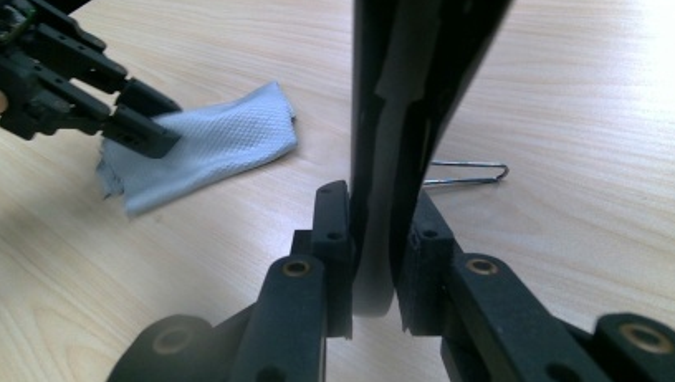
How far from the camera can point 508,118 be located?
224 mm

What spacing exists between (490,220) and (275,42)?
249mm

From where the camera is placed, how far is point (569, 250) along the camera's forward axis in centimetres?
17.0

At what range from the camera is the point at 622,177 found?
186 millimetres

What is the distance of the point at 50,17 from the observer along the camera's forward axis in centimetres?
20.7

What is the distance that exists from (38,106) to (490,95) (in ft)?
0.87

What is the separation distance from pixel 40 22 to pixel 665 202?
347 millimetres

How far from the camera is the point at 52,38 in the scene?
0.663 ft

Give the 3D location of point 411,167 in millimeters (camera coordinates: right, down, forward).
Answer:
(13, -4, 63)

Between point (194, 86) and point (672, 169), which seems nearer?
point (672, 169)

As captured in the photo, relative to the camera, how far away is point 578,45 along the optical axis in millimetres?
250

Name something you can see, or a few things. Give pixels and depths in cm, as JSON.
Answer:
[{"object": "tray", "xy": [416, 91], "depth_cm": 5.1}]

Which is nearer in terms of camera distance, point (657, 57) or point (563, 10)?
point (657, 57)

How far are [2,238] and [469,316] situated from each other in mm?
317

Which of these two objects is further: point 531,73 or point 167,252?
point 531,73

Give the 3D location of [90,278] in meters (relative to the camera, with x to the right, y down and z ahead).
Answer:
(-0.148, 0.053, 0.213)

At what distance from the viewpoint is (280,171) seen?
23.4 centimetres

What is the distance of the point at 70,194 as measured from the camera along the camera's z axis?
26.2 centimetres
